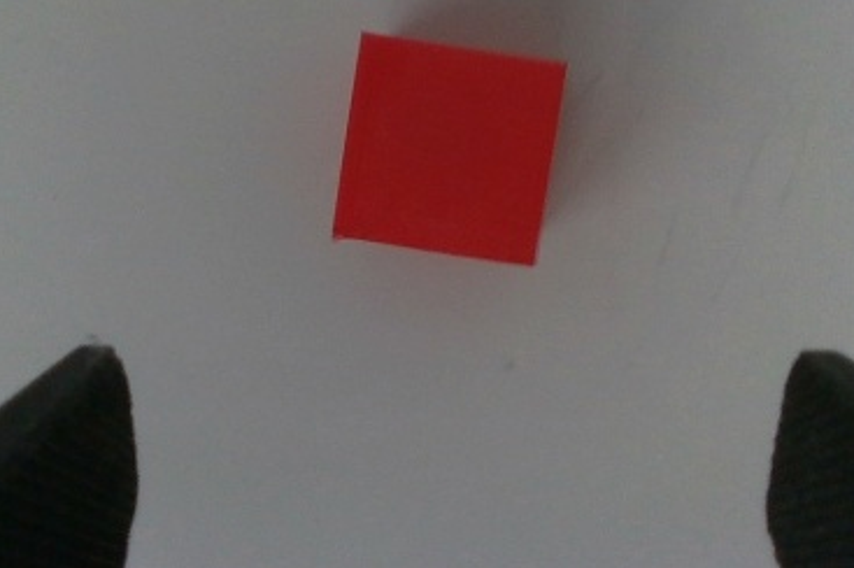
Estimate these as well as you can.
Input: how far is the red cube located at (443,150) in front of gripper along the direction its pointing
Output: About 5.4 inches.
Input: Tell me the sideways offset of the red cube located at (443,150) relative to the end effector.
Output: 0.3 inches to the right.
